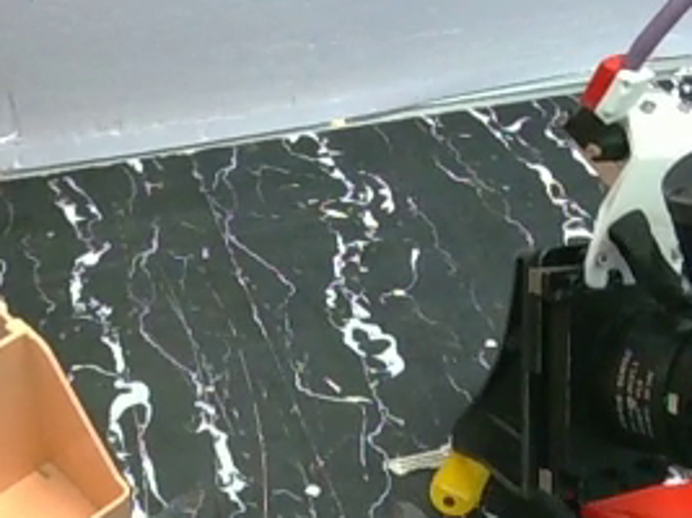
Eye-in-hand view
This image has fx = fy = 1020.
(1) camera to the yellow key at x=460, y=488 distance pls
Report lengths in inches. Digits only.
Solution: 17.7
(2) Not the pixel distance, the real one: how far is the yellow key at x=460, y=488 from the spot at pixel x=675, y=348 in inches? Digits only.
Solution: 5.4
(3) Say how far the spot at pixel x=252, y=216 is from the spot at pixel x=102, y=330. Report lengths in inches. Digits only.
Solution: 4.7
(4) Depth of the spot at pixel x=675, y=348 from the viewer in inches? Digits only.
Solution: 13.8
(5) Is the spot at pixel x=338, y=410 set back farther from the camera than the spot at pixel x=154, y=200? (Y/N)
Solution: N
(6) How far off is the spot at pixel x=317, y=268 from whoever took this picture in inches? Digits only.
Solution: 22.3
